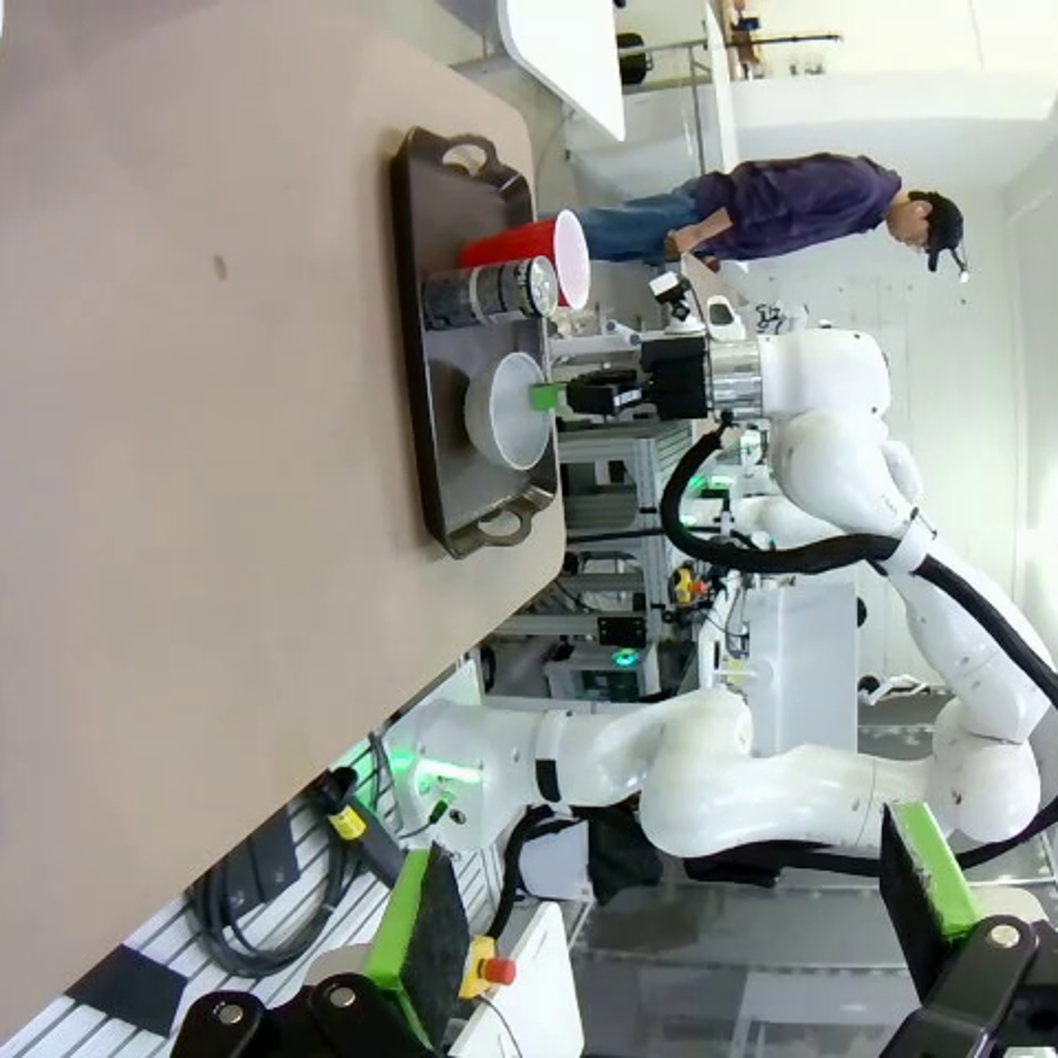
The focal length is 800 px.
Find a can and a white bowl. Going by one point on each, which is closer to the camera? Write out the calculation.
Can: pixel (508, 292), depth: about 63.0 cm
White bowl: pixel (508, 430), depth: about 77.2 cm
Compare the depths: 63.0 < 77.2
Closer: can
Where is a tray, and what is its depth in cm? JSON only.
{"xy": [479, 505], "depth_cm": 79.5}
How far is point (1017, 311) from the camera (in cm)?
395.4
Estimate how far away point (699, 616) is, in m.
2.177
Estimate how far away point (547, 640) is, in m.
2.829
